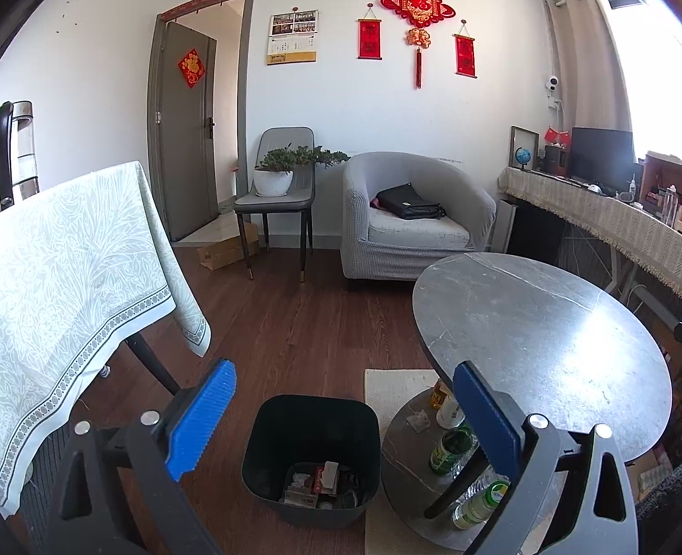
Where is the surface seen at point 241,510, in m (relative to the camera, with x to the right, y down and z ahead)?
(-0.243, 0.562, 0.452)

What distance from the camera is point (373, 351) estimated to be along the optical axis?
3.283ft

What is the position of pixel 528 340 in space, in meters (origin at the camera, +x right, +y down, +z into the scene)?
(0.230, 0.076, 0.274)

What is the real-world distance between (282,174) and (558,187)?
144.9 cm

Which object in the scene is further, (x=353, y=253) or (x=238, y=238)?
(x=238, y=238)

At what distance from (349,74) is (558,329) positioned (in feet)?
5.64

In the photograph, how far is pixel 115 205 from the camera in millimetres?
318

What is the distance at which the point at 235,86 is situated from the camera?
234.4 centimetres

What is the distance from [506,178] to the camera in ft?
5.03

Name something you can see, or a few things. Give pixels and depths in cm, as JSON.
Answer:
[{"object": "bin", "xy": [311, 457], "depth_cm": 58.3}]

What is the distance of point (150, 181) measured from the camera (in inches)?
67.44

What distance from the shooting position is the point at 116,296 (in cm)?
33.9

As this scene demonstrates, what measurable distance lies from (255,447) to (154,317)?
29.8cm

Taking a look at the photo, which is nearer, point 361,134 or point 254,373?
point 254,373

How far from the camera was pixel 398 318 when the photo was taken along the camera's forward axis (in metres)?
1.19

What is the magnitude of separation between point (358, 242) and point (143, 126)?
1899mm

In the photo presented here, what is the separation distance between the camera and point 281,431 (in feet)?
1.68
